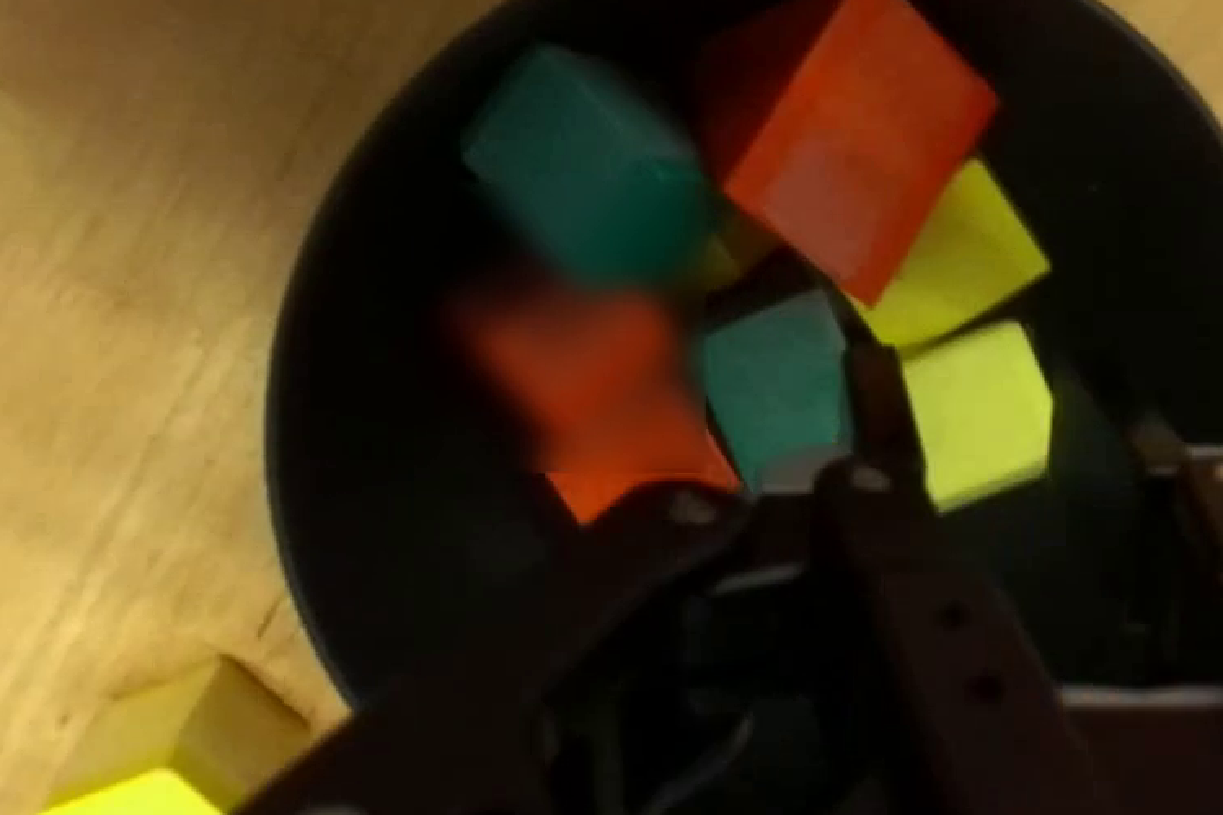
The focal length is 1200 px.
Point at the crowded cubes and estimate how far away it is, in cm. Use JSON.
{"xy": [863, 136], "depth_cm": 18.5}
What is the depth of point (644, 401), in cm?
20.5
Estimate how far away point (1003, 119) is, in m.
0.217
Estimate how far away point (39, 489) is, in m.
0.240
